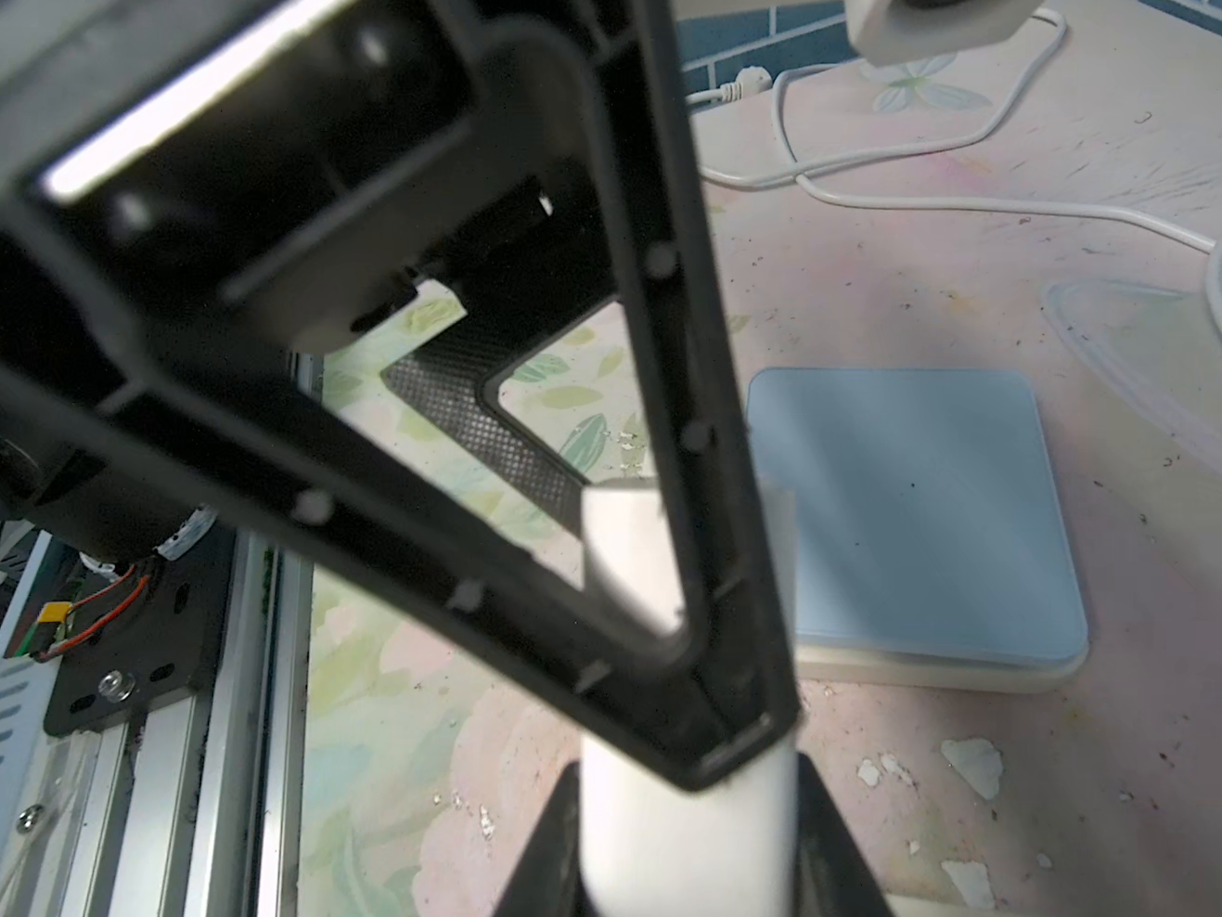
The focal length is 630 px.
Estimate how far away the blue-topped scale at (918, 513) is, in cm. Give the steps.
Physical size ≈ 12.8 cm
Edges: (885, 368), (952, 688)
Size in pixels = sqrt((952 - 885)^2 + (688 - 368)^2) = 327 px
Distance from the camera = focal length * physical size / size in pixels = 630 * 12.8 / 327 = 24.7 cm
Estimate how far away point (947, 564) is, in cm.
23.5
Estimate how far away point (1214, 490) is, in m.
0.272
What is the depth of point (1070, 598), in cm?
22.1
